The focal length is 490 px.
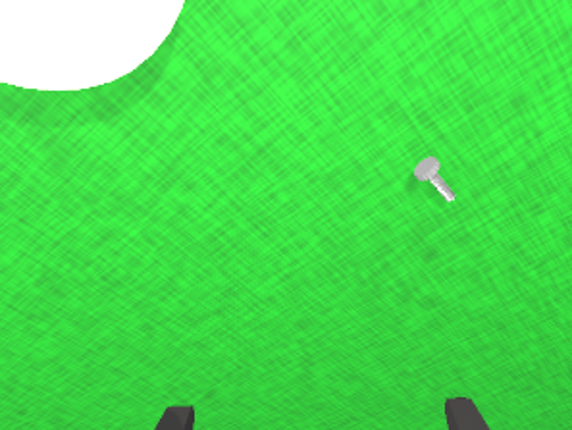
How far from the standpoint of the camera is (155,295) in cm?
34.0

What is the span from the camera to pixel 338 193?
0.940 ft

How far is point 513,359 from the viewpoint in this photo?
36.1 cm

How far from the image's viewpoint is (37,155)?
0.932 ft

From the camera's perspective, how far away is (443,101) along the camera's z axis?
25.1 cm

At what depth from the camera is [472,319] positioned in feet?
1.111

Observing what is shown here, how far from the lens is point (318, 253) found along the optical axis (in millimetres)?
312

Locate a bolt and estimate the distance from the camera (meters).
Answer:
(428, 170), 0.259 meters
